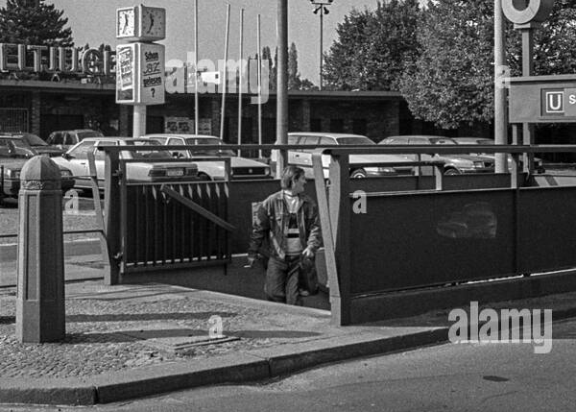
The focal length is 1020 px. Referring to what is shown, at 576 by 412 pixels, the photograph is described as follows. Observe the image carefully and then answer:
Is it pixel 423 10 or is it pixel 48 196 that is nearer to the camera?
pixel 48 196

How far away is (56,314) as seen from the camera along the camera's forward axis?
8.69 m

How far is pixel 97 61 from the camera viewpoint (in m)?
47.7

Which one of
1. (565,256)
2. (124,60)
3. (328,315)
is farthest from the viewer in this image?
(124,60)

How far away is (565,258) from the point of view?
39.5ft

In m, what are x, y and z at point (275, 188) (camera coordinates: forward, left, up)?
(14.24, 0.19, 0.24)

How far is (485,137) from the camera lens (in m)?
56.6

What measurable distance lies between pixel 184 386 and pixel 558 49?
41690mm

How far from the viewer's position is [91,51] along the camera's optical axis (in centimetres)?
4746

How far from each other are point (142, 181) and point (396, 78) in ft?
222

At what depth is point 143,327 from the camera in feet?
30.7

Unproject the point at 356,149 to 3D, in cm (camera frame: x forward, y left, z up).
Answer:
(965, -64, 54)

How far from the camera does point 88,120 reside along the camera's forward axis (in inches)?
1845

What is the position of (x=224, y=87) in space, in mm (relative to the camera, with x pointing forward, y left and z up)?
(44481, 2814, 5203)

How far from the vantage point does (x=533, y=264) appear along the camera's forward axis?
11.6 meters

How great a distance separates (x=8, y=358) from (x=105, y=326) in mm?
1501

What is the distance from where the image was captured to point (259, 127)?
148ft

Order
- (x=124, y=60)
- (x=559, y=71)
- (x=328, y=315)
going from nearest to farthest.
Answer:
1. (x=328, y=315)
2. (x=124, y=60)
3. (x=559, y=71)

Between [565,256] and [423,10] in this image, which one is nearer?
[565,256]

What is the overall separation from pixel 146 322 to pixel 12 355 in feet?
5.63

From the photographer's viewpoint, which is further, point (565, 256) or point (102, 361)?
point (565, 256)

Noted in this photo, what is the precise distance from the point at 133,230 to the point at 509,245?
4422 millimetres

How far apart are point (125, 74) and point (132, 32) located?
1011 millimetres
